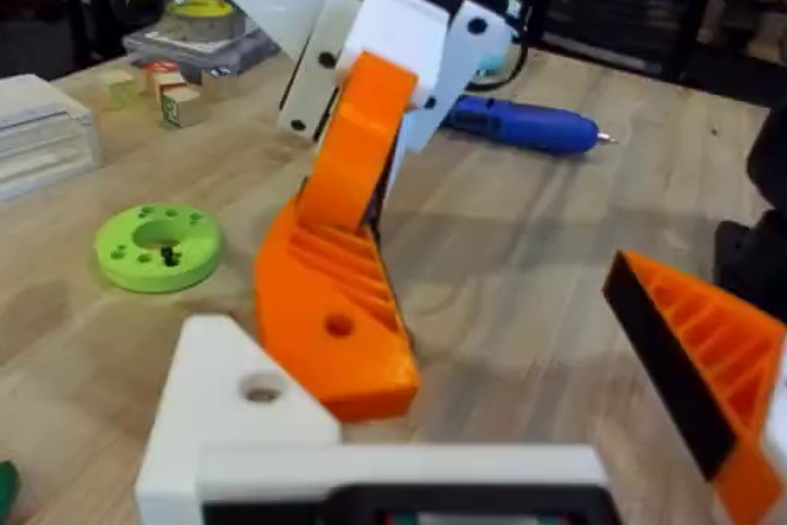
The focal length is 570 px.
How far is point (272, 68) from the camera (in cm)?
74.8
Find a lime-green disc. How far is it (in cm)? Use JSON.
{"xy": [160, 239], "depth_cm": 44.0}
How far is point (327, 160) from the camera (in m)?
0.167
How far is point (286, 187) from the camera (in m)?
0.526
